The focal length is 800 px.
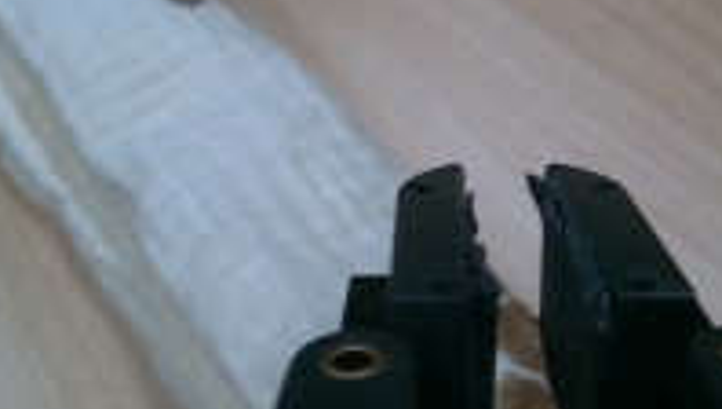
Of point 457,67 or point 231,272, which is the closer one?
point 231,272

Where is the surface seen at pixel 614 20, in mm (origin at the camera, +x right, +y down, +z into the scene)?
(77, -56, 231)

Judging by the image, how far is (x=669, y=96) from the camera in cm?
21.3

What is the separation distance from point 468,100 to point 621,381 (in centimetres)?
15.6

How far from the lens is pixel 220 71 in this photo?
0.206m

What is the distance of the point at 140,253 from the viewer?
0.200 m

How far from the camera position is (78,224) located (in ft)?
0.680

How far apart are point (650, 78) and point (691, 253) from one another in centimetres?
5.7

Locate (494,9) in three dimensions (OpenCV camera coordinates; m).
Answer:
(0.041, -0.060, 0.239)

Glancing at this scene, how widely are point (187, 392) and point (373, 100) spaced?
93 mm

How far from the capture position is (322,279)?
16.9 cm

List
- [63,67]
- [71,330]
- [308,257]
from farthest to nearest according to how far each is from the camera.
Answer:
[63,67] → [71,330] → [308,257]

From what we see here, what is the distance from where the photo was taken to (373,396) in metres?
0.063

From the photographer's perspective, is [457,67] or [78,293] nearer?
[78,293]

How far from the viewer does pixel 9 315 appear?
7.81 inches

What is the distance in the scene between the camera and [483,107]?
21.8 cm

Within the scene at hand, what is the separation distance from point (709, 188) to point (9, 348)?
0.174 meters
